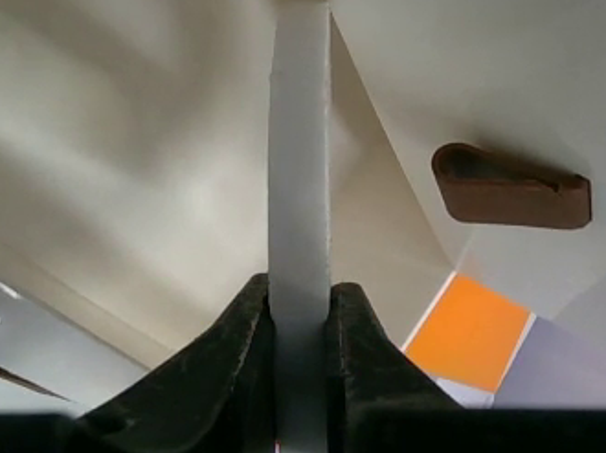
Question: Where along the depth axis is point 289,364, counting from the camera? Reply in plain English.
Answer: 118 millimeters from the camera.

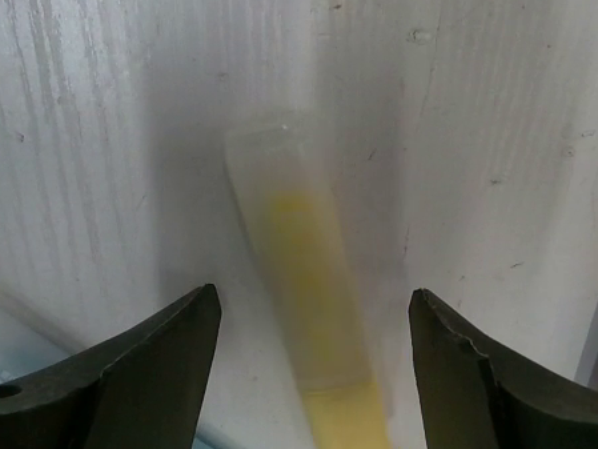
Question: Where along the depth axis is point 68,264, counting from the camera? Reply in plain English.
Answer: 142 millimeters from the camera.

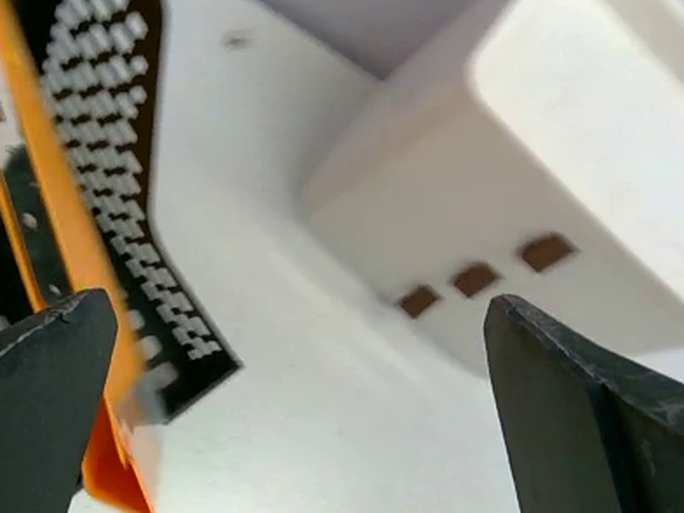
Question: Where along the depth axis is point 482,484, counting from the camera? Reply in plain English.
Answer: 639 millimeters from the camera.

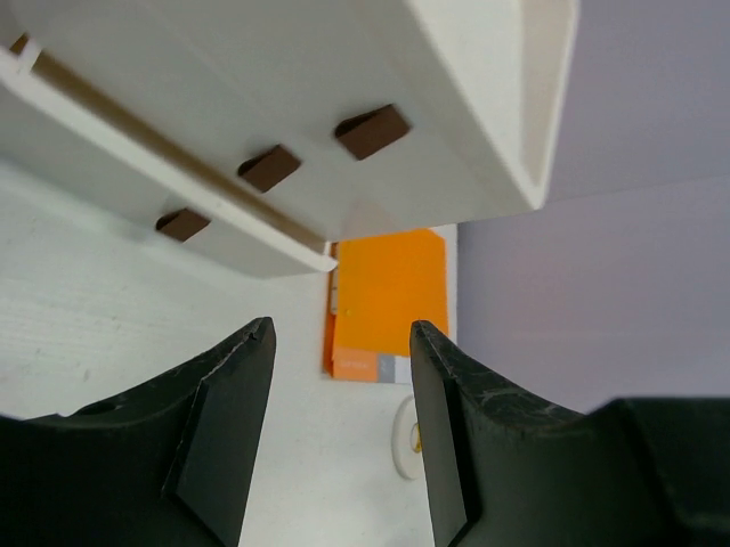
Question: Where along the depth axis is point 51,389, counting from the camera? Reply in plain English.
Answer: 275 millimeters from the camera.

